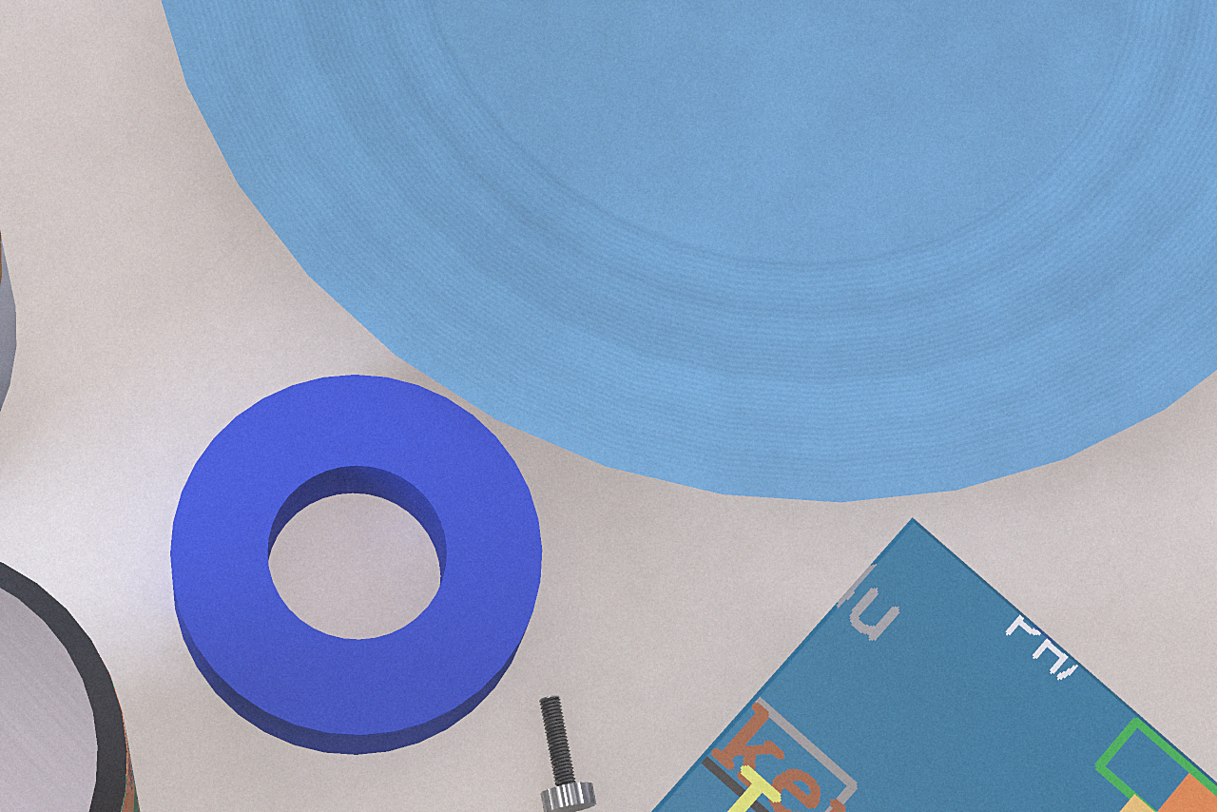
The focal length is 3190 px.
The point at column 828, row 180 is at a depth of 24 inches.
The image puts the point at column 548, row 238 at a depth of 24 inches.
Relative to the camera, the bolt seen at column 561, row 761 sits at a depth of 23 inches.
The camera sees the point at column 400, row 268 at a depth of 23 inches.
The 3D distance between the bolt seen at column 561, row 761 and the point at column 548, row 238 comes to 4 inches.
In camera coordinates, the point at column 734, row 235 has a depth of 24 inches.
The distance from the camera to the point at column 112, row 654 is 23 inches.
The camera is separated from the point at column 823, row 606 by 23 inches.
